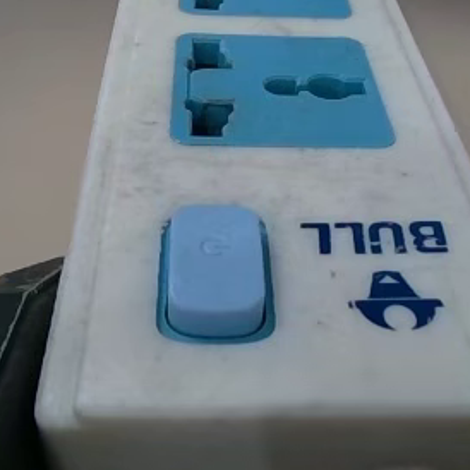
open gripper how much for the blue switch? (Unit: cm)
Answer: 1.0
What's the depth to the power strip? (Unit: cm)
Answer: 6.7
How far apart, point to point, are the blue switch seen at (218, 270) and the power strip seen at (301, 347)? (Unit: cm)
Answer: 1.1
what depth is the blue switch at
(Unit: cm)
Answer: 6.9
